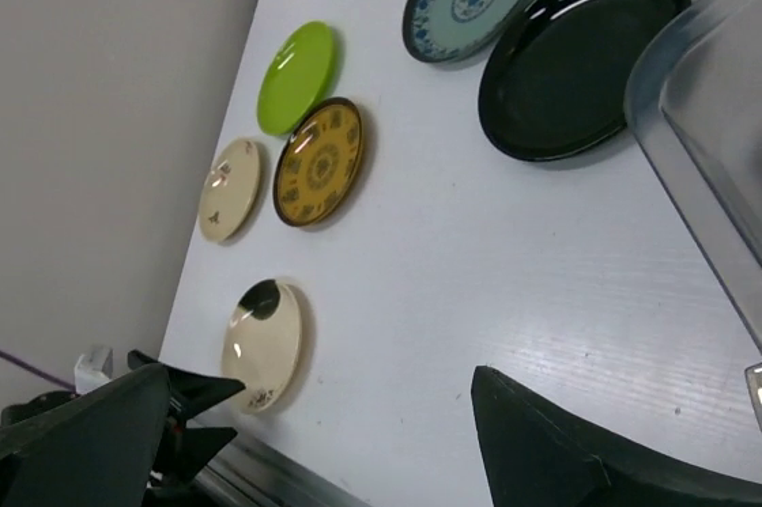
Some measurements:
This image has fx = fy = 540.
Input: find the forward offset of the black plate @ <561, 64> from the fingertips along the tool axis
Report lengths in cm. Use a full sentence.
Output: Only counting the approach direction, the black plate @ <561, 64> is forward of the fingertip plane by 31.3cm.
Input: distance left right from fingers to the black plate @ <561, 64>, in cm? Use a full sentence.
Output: Taken left-right from the claw, the black plate @ <561, 64> is located 16.9cm right.
